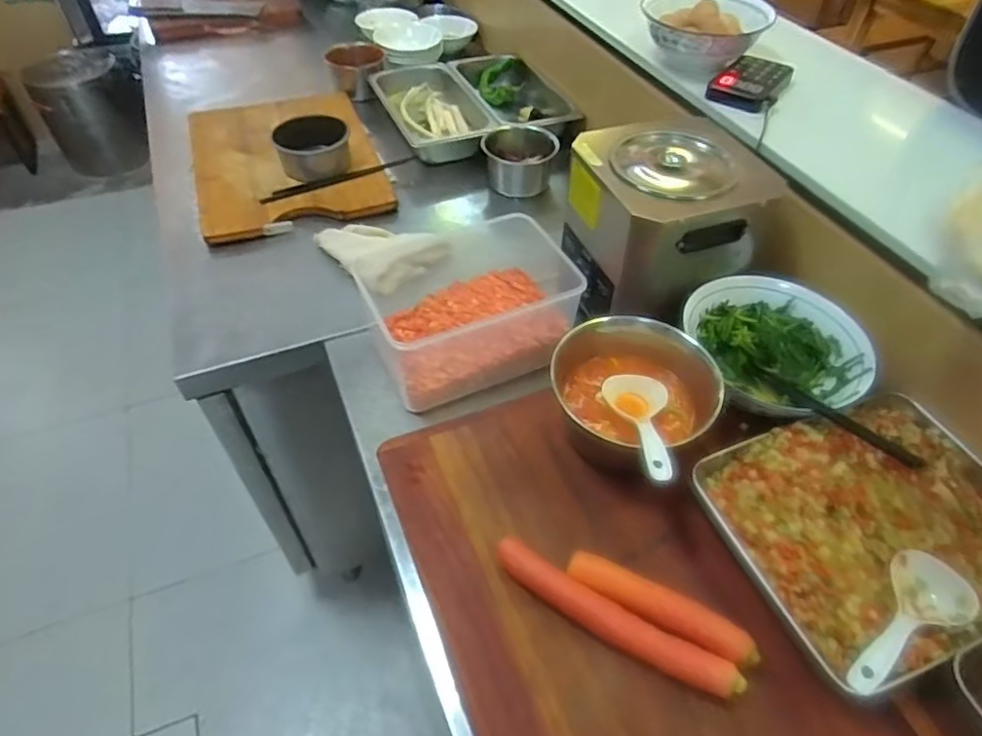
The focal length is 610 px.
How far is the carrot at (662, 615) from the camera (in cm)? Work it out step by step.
Edge pixels: (570, 559), (759, 654)
Actual size across the view ≈ 19.8 cm
Size in the image = √((759 - 570)² + (654 - 559)²) = 212 px
Distance = focal length × actual size / size in the image = 610 × 19.8 / 212 = 57.0 cm
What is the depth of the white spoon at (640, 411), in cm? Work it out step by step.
Edge pixels: (611, 375), (671, 482)
Actual size across the view ≈ 12.6 cm
Size in the image = √((671 - 611)² + (482 - 375)²) = 123 px
Distance = focal length × actual size / size in the image = 610 × 12.6 / 123 = 62.5 cm
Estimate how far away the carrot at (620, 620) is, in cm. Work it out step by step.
Edge pixels: (496, 550), (742, 692)
Actual size across the view ≈ 26.3 cm
Size in the image = √((742 - 496)² + (692 - 550)²) = 284 px
Distance = focal length × actual size / size in the image = 610 × 26.3 / 284 = 56.5 cm
